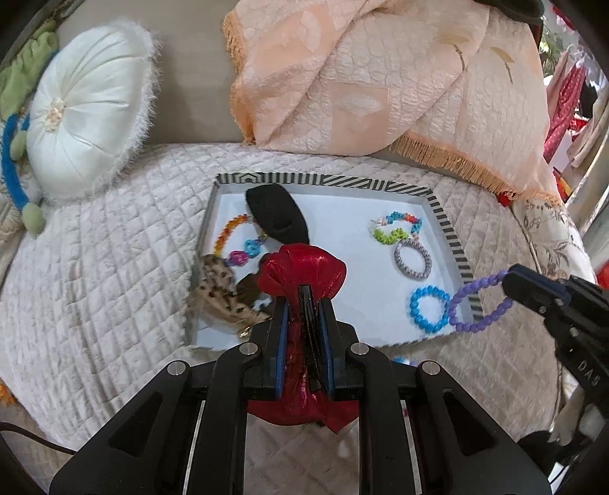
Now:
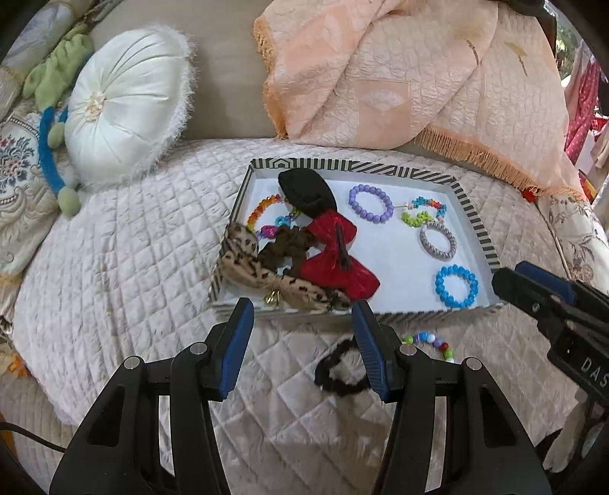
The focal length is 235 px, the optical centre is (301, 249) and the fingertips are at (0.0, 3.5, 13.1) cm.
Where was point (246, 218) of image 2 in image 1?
[213, 242]
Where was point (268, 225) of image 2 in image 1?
[237, 250]
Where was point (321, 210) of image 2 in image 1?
[292, 237]
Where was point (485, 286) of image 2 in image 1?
[460, 304]
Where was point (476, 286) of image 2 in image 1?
[451, 305]
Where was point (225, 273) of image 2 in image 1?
[198, 306]
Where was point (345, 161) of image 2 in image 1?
[317, 174]
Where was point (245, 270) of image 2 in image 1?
[220, 302]
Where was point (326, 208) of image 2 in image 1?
[297, 234]
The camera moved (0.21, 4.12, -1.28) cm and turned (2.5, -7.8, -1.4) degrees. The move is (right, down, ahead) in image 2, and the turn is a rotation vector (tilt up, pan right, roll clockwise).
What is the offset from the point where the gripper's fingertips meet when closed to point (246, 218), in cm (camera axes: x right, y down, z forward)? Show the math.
Same point in image 1: (213, 242)
Lens distortion: small
Corrected for the turn = (213, 242) rotated by (-2.5, 7.8, 1.4) degrees = (248, 251)
Disparity in y = 251 − 218 = 33 px
Pixels from centre = 251 − 249 = 2 px
Depth = (focal length × move down − pixels from centre × move ahead) / disparity = (235 × 4.12 − 2 × (-1.28)) / 33 = (968.2 − (-2.56)) / 33 = 970.76 / 33 = 29.4 cm
Right of the camera ≈ -7.1 cm
Down from the camera ≈ -4.0 cm
From the fingertips = (right, down, depth) − fingertips = (-7.1, -4.0, 29.4) − (0.0, 3.5, 13.1) = (-7.1, -7.5, 16.3) cm
Between the fingers? no
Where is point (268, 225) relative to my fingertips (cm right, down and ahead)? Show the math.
Same point in image 1: (237, 250)
Lens distortion: small
Corrected for the turn = (237, 250) rotated by (-2.5, 7.8, 1.4) degrees = (270, 259)
Disparity in y = 259 − 225 = 34 px
Pixels from centre = 259 − 249 = 10 px
Depth = (focal length × move down − pixels from centre × move ahead) / disparity = (235 × 4.12 − 10 × (-1.28)) / 34 = (968.2 − (-12.8)) / 34 = 981 / 34 = 28.9 cm
Right of the camera = (x − centre x) × depth / focal length = (268 − 301) × 28.9 / 235 = -4.1 cm
Down from the camera = (y − centre y) × depth / focal length = (225 − 249) × 28.9 / 235 = -3.0 cm
From the fingertips = (right, down, depth) − fingertips = (-4.1, -3.0, 28.9) − (0.0, 3.5, 13.1) = (-4.1, -6.5, 15.8) cm
Between the fingers? no
